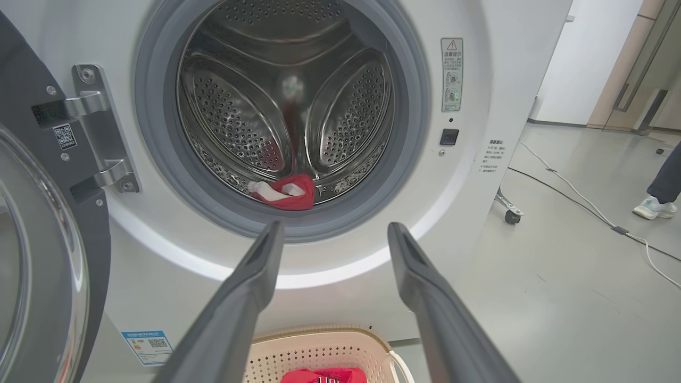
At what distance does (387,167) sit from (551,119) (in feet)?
11.087

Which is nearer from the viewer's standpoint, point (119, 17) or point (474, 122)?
point (119, 17)

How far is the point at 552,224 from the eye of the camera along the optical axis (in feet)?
3.477

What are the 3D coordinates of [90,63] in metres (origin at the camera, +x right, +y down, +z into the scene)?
(-0.232, -0.132, 0.228)

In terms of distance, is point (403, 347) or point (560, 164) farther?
point (560, 164)

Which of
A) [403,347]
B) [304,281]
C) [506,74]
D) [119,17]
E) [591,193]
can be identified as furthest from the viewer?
[591,193]

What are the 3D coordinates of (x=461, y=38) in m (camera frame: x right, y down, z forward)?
(0.127, -0.176, 0.266)

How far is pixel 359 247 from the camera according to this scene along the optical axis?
0.396 m

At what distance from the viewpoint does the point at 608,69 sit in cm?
244.2

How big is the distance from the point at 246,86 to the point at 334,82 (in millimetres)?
198

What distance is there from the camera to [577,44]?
2330mm

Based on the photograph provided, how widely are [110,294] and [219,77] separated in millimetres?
467

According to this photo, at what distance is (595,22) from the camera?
2.227 metres

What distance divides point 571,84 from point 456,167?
10.864 ft

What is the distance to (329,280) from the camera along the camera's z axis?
0.401 m

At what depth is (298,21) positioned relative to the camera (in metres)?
0.470

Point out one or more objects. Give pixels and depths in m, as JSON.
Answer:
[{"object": "garment", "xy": [290, 194], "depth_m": 0.408}]

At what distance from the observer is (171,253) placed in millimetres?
334
